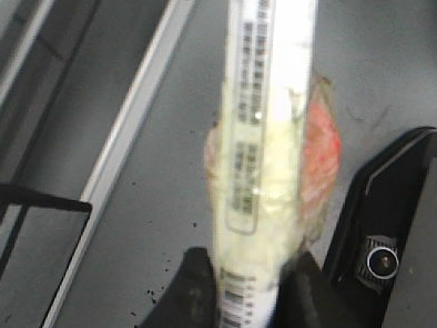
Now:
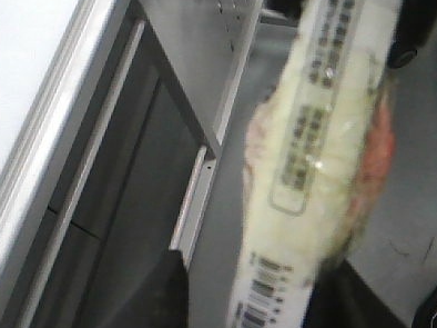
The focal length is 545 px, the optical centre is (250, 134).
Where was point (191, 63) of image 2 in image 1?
out of view
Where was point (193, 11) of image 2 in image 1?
out of view
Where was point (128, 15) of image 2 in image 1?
out of view
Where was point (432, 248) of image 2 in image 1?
[384, 117]
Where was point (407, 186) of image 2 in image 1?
[375, 56]
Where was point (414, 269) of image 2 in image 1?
[364, 134]
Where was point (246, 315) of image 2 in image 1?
moved
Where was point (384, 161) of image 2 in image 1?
moved
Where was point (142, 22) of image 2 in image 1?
out of view
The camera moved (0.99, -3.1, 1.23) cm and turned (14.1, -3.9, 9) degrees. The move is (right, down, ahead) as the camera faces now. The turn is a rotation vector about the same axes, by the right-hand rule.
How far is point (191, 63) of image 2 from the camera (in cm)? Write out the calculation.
Match in image 1: out of view, so can't triangulate
Estimated depth ≈ 56.7 cm
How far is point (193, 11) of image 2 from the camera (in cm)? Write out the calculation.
Match in image 1: out of view, so can't triangulate
Estimated depth ≈ 55.2 cm
